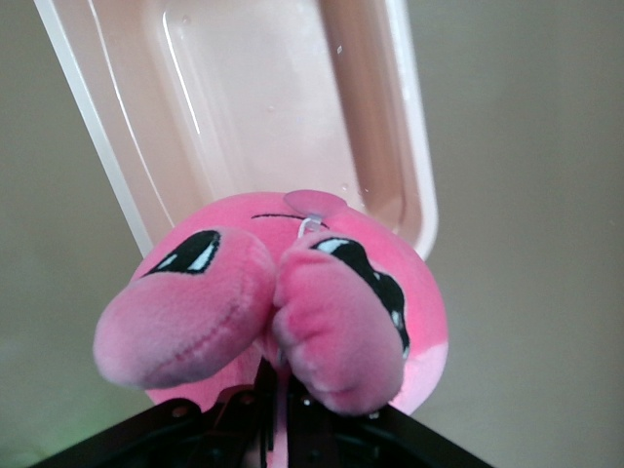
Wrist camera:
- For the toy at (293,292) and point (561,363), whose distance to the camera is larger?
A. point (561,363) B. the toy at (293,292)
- A. point (561,363)
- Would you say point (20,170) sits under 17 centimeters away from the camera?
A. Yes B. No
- B. No
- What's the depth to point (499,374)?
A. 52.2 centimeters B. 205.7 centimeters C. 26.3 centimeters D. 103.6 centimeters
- A. 52.2 centimeters
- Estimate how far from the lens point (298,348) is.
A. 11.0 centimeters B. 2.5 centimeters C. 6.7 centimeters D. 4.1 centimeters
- A. 11.0 centimeters
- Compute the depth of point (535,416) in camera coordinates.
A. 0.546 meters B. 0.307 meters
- A. 0.546 meters
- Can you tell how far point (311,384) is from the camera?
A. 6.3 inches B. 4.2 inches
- B. 4.2 inches
